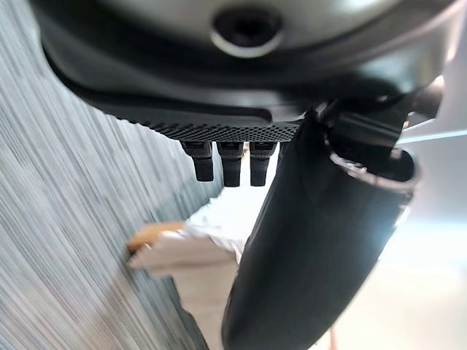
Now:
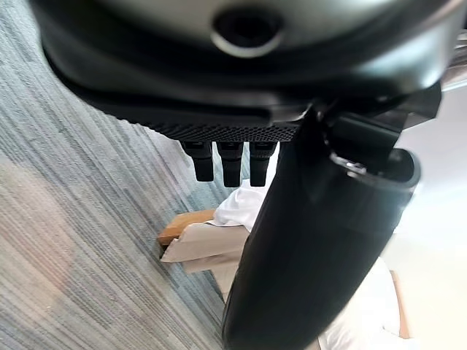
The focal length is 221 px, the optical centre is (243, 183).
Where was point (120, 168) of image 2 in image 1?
[103, 177]
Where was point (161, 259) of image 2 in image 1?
[128, 263]
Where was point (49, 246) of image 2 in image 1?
[37, 240]
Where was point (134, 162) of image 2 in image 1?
[115, 173]
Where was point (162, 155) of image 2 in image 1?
[138, 168]
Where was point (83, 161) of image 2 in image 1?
[74, 167]
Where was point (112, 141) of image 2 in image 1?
[99, 151]
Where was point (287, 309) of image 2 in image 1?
on the gripper
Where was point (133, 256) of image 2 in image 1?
[105, 258]
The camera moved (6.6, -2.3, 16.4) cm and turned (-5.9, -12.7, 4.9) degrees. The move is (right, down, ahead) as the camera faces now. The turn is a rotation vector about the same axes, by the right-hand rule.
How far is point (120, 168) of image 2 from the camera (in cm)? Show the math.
In image 1: (103, 177)
Lens distortion: small
Corrected for the turn = (103, 177) rotated by (5.9, 12.7, -4.9) degrees = (163, 165)
Shift in x = 163 − 120 = 43 px
Pixels from centre = 163 − 243 = -80 px
Depth = (focal length × move right − pixels from centre × move ahead) ÷ shift = (221 × 6.6 − (-80) × 16.4) ÷ 43 = (1458.6 − (-1312)) ÷ 43 = 2770.6 ÷ 43 = 64.4 cm
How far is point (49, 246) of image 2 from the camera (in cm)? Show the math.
In image 1: (37, 240)
Lens distortion: small
Corrected for the turn = (37, 240) rotated by (5.9, 12.7, -4.9) degrees = (121, 222)
Shift in x = 121 − 49 = 72 px
Pixels from centre = 121 − 243 = -122 px
Depth = (focal length × move right − pixels from centre × move ahead) ÷ shift = (221 × 6.6 − (-122) × 16.4) ÷ 72 = (1458.6 − (-2000.8)) ÷ 72 = 3459.4 ÷ 72 = 48.0 cm
